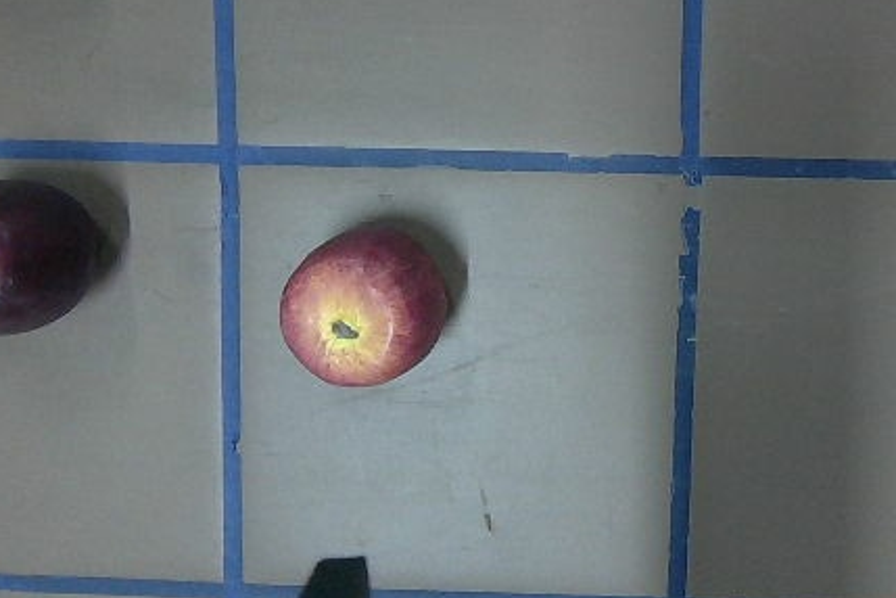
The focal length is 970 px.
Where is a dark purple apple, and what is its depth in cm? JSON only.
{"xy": [5, 251], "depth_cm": 44.2}
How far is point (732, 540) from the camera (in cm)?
51.3
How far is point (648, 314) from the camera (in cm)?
50.1
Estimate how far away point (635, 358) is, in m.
0.50
